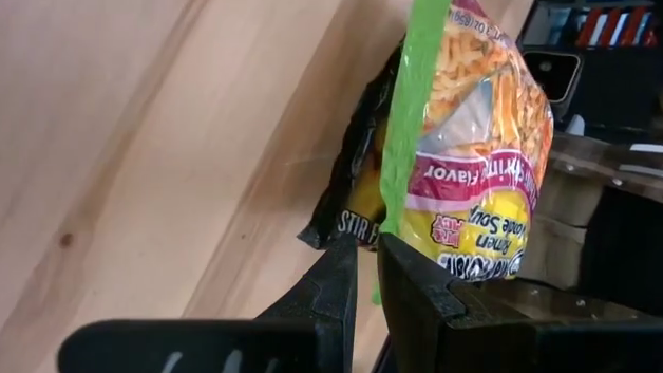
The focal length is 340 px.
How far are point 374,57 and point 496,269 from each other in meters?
0.117

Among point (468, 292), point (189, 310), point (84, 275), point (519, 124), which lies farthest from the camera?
point (519, 124)

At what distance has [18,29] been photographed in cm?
6.9

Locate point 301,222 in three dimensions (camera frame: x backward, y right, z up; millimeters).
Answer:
(-150, -13, -16)

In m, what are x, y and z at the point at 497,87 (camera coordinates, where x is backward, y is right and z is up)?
(-0.136, 0.066, 0.040)

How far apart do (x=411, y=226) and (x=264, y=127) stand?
0.064m

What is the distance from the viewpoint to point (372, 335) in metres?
0.235

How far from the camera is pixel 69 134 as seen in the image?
79 mm

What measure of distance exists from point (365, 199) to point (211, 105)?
65 millimetres

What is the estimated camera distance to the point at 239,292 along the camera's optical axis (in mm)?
134

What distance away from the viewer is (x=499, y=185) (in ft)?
0.477

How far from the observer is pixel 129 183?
92mm

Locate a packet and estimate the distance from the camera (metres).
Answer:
(469, 135), 0.130 metres

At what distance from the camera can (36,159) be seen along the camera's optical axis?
7.6 centimetres

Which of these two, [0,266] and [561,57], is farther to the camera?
[561,57]

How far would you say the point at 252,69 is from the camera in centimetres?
11.1

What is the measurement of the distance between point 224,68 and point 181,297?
0.250 feet
